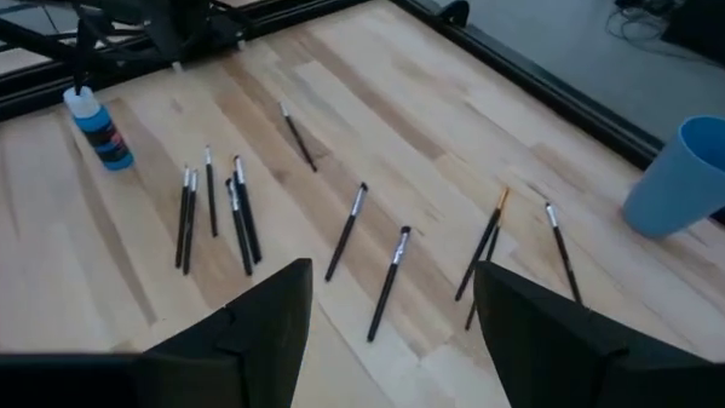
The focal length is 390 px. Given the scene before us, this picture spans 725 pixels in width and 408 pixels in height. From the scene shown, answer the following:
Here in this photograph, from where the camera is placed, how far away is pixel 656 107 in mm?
2030

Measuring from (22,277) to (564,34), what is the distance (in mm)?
2802

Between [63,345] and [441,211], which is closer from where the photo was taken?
[63,345]

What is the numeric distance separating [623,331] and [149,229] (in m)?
0.452

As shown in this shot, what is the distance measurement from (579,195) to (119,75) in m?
0.647

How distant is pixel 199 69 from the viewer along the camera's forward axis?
23.55 inches

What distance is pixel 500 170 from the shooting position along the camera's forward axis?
1.662 feet

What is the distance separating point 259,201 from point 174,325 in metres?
0.158

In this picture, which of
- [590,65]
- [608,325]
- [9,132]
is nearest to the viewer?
[608,325]

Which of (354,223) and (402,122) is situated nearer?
(354,223)

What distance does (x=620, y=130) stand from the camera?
21.29 inches

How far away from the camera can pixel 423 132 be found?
0.541 meters

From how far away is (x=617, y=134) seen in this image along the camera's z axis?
1.756 feet

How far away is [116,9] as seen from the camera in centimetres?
37.7

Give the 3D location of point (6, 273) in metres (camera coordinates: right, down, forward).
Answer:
(-0.355, 0.069, 0.384)

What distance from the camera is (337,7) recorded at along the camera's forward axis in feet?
2.364

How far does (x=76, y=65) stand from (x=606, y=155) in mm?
636

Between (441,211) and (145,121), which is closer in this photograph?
(441,211)

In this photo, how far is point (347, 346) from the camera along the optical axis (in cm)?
36.2

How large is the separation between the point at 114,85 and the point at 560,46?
2.456m

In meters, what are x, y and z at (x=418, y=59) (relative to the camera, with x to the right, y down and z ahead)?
(0.090, -0.234, 0.645)

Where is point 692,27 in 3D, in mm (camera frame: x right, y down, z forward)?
(1937, -1036, 2329)

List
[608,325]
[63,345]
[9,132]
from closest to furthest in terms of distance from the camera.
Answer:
[608,325]
[63,345]
[9,132]
